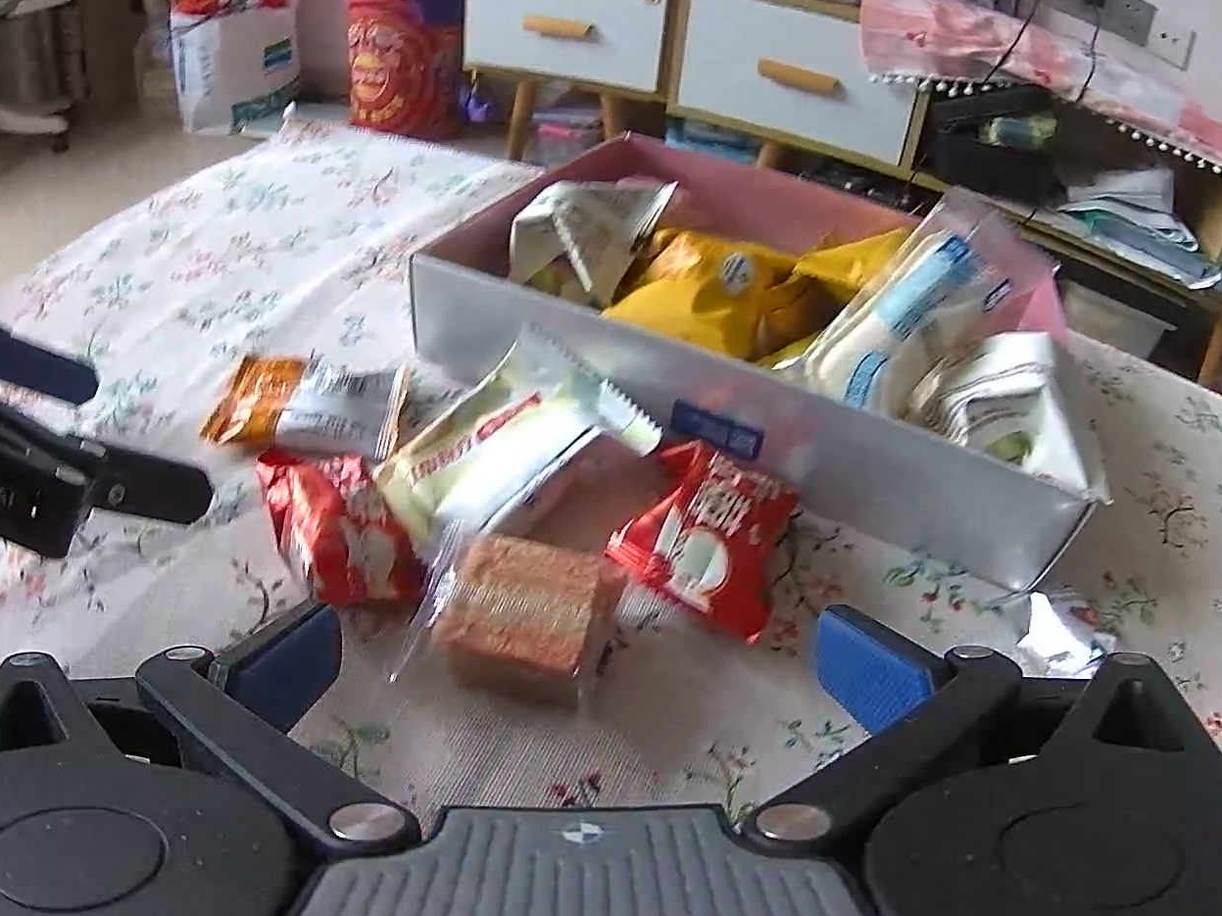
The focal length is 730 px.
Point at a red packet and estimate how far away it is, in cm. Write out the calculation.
Location: (705, 545)
Opposite edges: (678, 600), (751, 469)
Size in the image = sqrt((751 - 678)^2 + (600 - 469)^2) = 150 px
Physical size: about 4.1 cm
Distance = focal length * physical size / size in the image = 730 * 4.1 / 150 = 20.0 cm
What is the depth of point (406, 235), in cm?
37.5
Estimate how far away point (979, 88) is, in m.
0.825
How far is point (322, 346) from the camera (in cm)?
29.6
